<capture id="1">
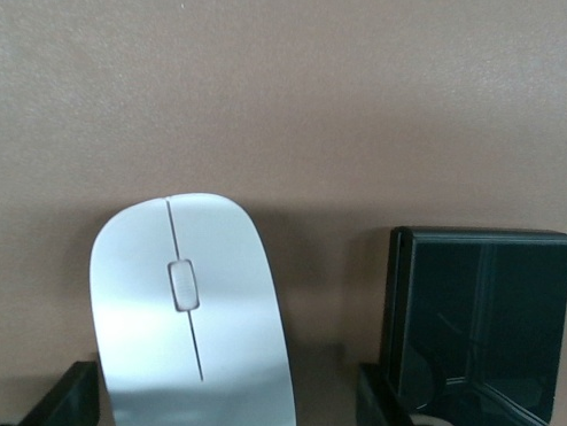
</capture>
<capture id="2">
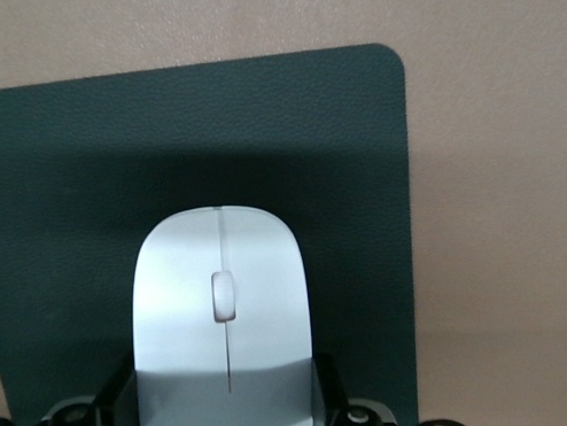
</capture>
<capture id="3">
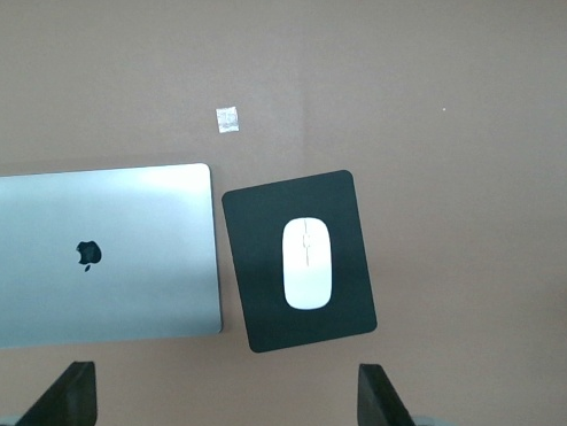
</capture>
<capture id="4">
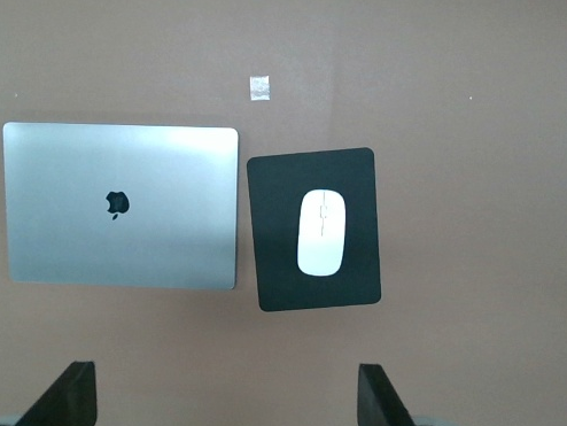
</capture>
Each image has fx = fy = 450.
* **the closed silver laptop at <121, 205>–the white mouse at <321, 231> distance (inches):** 10.4
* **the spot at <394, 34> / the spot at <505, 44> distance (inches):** 5.4
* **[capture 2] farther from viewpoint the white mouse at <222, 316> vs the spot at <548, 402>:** spot at <548, 402>
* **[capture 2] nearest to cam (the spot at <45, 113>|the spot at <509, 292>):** spot at <45, 113>
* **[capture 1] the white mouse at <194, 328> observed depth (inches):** 5.4
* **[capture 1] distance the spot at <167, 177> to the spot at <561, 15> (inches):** 6.6
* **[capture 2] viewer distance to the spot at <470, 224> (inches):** 6.8
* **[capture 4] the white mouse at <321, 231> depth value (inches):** 23.1
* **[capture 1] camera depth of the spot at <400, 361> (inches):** 6.6
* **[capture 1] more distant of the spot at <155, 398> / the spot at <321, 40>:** spot at <321, 40>
